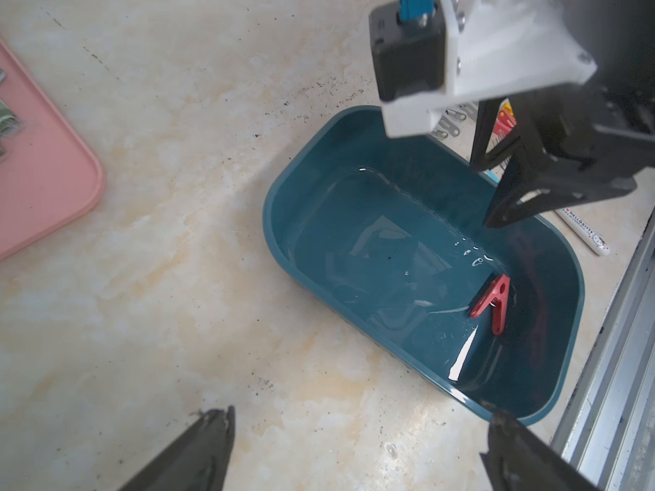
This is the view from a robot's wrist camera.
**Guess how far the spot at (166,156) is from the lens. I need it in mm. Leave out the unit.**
261

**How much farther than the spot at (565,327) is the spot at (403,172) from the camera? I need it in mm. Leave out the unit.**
64

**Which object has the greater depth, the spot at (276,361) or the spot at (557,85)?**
spot at (276,361)

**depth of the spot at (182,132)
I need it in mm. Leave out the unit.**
272

